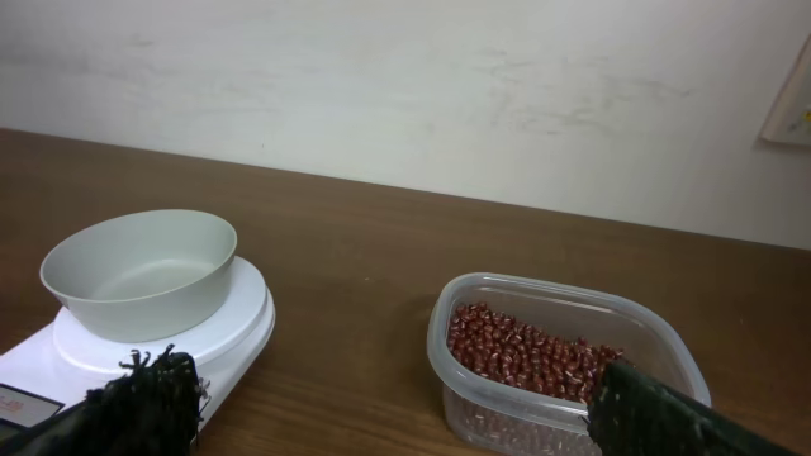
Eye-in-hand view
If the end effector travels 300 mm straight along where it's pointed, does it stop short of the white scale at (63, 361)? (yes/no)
no
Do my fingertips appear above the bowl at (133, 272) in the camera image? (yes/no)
no
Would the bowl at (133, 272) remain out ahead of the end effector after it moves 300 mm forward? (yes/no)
no
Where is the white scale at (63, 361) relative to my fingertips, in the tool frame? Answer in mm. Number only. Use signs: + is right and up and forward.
[-224, -121, 134]
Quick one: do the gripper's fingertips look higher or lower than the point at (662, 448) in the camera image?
higher
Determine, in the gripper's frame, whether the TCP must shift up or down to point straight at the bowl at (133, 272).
down
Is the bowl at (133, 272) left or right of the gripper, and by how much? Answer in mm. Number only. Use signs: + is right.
-220
